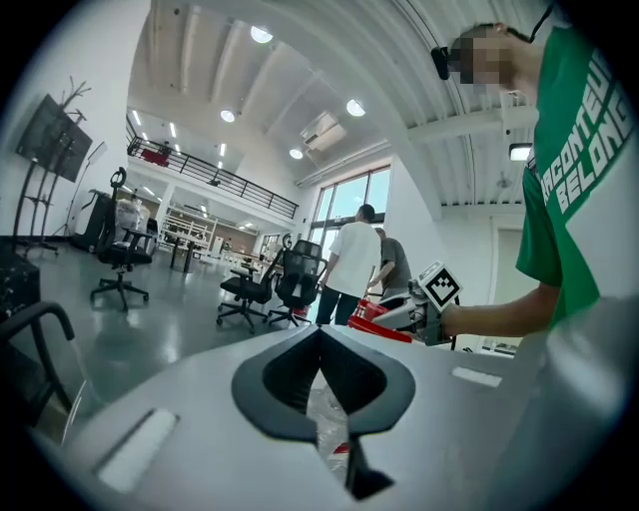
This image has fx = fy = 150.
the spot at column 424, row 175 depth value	1.71 meters
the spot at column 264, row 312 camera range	2.04 meters
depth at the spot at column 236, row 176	5.11 meters
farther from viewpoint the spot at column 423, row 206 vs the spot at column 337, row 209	The spot at column 337, row 209
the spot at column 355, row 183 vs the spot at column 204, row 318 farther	The spot at column 355, row 183
